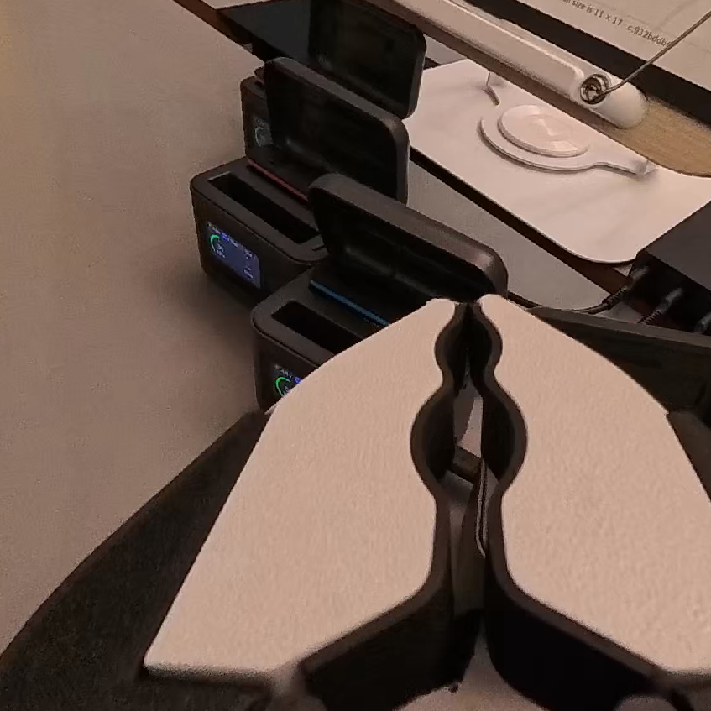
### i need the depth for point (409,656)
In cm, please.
7.1

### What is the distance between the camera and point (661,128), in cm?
25.4

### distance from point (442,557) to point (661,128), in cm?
24.2

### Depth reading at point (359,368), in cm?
10.6

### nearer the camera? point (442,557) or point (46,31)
point (442,557)

